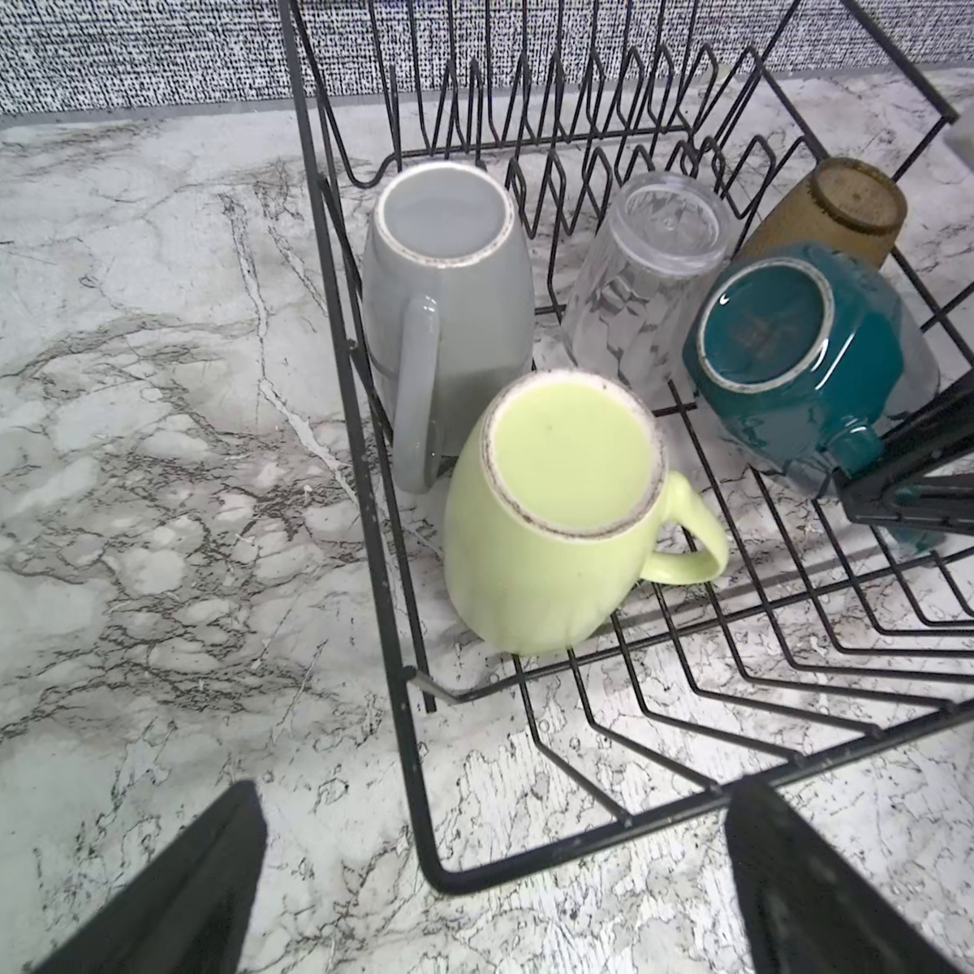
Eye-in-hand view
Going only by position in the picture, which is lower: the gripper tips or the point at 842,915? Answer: The point at 842,915
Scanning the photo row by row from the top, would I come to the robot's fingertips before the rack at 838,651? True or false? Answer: False
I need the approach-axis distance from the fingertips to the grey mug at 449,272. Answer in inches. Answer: Around 5.8 inches
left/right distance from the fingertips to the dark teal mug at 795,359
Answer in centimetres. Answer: Right: 10.7 centimetres
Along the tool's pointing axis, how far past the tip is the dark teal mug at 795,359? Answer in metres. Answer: Around 0.126 metres
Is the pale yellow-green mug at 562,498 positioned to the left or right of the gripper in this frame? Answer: Right
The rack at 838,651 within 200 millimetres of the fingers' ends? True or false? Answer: False
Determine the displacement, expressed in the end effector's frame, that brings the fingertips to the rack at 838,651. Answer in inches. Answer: Right: 6.9 inches, down: 3.8 inches and forward: 5.7 inches
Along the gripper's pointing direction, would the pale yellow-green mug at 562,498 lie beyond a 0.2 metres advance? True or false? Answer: False
